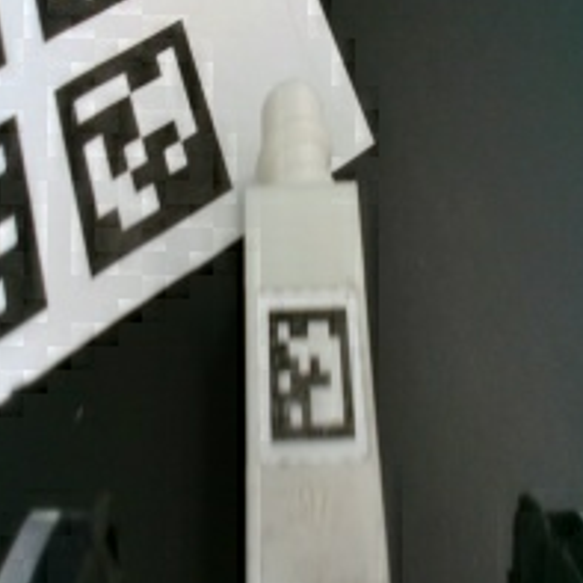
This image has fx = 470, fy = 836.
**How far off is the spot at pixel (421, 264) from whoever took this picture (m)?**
around 0.153 m

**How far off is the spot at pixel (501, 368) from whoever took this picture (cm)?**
around 14.5 cm

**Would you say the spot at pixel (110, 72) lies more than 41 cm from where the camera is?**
no

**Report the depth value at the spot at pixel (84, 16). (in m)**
around 0.174 m

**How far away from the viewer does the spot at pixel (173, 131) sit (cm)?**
around 16.2 cm

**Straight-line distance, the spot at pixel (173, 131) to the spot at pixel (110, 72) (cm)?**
around 2.7 cm

